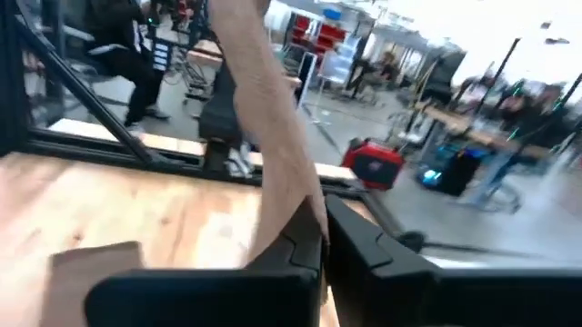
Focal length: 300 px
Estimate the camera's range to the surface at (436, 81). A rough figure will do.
Approximately 371 centimeters.
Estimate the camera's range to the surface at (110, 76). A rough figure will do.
Approximately 218 centimeters.
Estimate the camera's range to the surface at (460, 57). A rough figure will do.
Approximately 352 centimeters.
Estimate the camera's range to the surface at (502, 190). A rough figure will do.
Approximately 356 centimeters.
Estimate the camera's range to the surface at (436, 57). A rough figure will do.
Approximately 370 centimeters.
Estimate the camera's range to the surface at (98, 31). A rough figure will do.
Approximately 197 centimeters.
